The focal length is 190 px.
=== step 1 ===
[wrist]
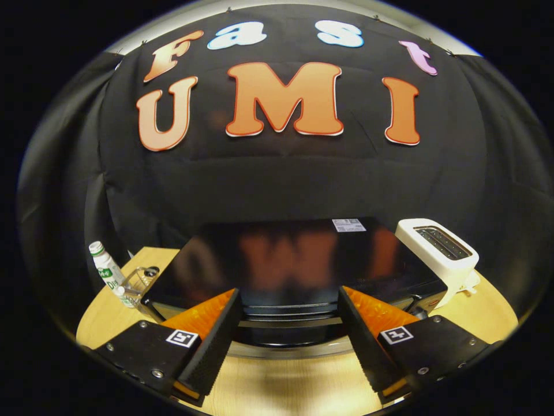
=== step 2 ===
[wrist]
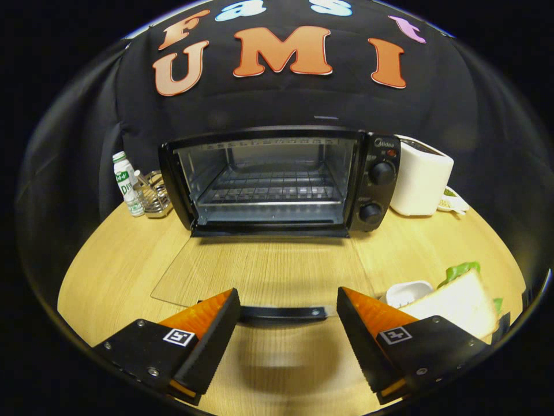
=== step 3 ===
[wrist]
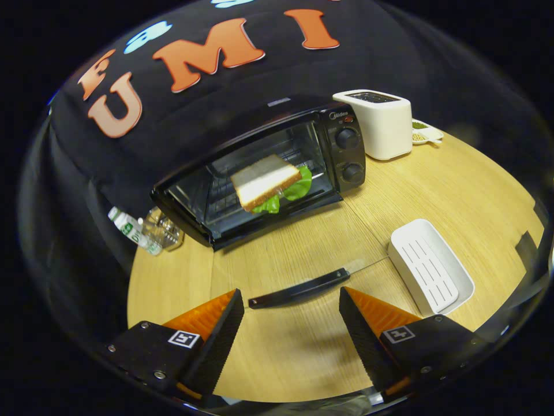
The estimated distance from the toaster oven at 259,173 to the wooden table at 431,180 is 35 cm.
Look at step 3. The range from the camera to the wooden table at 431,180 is 29 cm.
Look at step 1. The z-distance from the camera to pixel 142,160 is 58 cm.
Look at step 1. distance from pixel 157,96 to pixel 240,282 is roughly 74 cm
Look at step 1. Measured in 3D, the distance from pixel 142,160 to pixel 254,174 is 48 cm.
